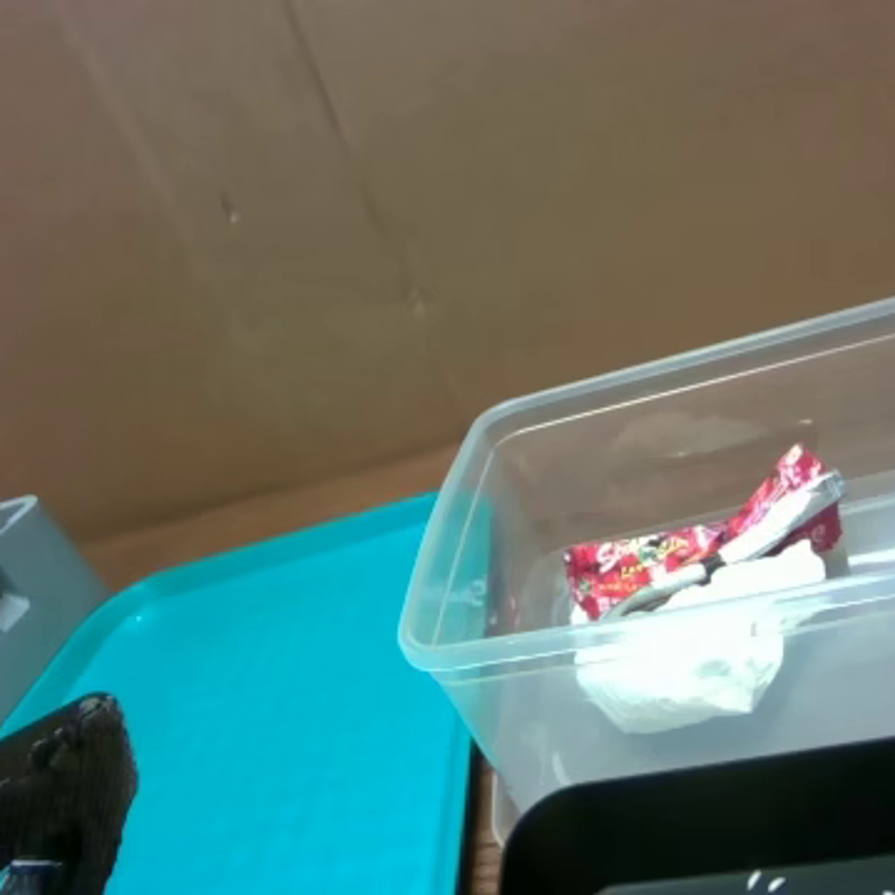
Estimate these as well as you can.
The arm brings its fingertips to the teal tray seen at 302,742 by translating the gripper 0.104 m left, 0.223 m down and 0.224 m forward.
